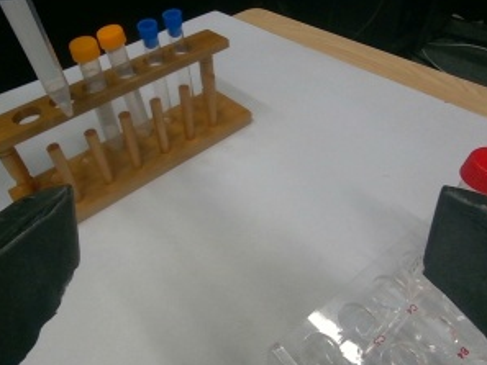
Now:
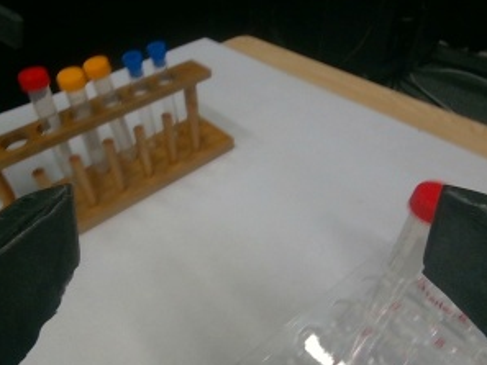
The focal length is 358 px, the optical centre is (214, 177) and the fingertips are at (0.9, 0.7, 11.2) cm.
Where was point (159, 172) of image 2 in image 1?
[176, 148]
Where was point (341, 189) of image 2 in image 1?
[367, 164]
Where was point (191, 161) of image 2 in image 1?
[208, 136]
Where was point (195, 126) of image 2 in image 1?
[212, 100]
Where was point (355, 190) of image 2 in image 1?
[382, 165]
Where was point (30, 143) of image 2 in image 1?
[43, 117]
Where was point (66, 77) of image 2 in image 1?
[78, 47]
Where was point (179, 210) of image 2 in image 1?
[198, 187]
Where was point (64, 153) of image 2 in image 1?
[79, 127]
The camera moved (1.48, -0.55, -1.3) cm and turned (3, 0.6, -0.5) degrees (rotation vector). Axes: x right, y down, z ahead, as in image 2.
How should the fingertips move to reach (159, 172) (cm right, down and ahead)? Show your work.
Match in image 1: (176, 148)
Lens distortion: small
Corrected for the turn = (176, 148) rotated by (-3, -0.6, 0.5) degrees = (172, 166)
Shift in x = 172 − 159 = 13 px
Pixels from centre = 172 − 214 = -42 px
Depth = (focal length × move right − pixels from centre × move ahead) / shift = (358 × 1.48 − (-42) × (-1.3)) / 13 = (529.84 − 54.6) / 13 = 475.24 / 13 = 36.6 cm
Right of the camera = (x − centre x) × depth / focal length = (159 − 214) × 36.6 / 358 = -5.6 cm
Down from the camera = (y − centre y) × depth / focal length = (172 − 177) × 36.6 / 358 = -0.5 cm
From the fingertips = (right, down, depth) − fingertips = (-5.6, -0.5, 36.6) − (0.9, 0.7, 11.2) = (-6.5, -1.2, 25.4) cm
Between the fingers? no
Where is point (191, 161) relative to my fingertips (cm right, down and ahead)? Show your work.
Match in image 1: (208, 136)
Lens distortion: small
Corrected for the turn = (208, 136) rotated by (-3, -0.6, 0.5) degrees = (205, 155)
Shift in x = 205 − 191 = 14 px
Pixels from centre = 205 − 214 = -9 px
Depth = (focal length × move right − pixels from centre × move ahead) / shift = (358 × 1.48 − (-9) × (-1.3)) / 14 = (529.84 − 11.7) / 14 = 518.14 / 14 = 37.0 cm
Right of the camera = (x − centre x) × depth / focal length = (191 − 214) × 37.0 / 358 = -2.4 cm
Down from the camera = (y − centre y) × depth / focal length = (161 − 177) × 37.0 / 358 = -1.7 cm
From the fingertips = (right, down, depth) − fingertips = (-2.4, -1.7, 37.0) − (0.9, 0.7, 11.2) = (-3.3, -2.4, 25.8) cm
Between the fingers? no
